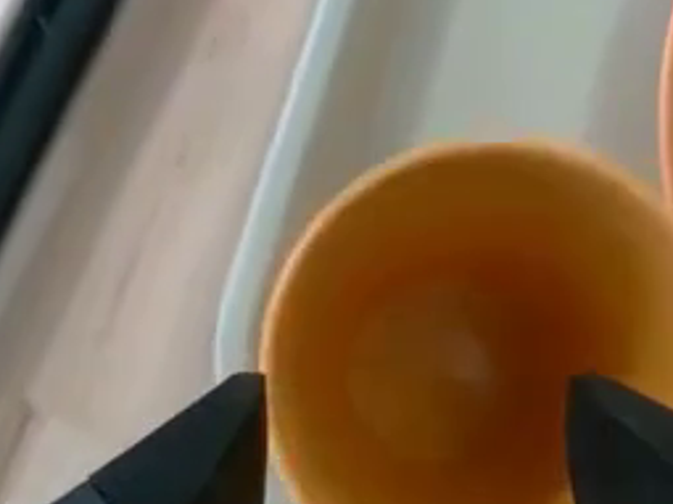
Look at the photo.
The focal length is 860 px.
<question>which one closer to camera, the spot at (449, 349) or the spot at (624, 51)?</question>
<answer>spot at (449, 349)</answer>
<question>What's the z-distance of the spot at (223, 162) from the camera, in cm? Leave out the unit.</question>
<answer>23.3</answer>
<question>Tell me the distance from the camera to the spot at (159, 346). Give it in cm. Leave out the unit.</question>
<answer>22.8</answer>
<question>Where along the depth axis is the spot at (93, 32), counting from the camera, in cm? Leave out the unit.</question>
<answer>23.6</answer>
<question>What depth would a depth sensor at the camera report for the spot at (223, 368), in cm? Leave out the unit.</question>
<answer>22.4</answer>
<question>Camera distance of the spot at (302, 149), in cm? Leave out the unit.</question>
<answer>21.0</answer>
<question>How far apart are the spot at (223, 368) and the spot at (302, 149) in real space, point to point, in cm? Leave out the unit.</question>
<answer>6.1</answer>
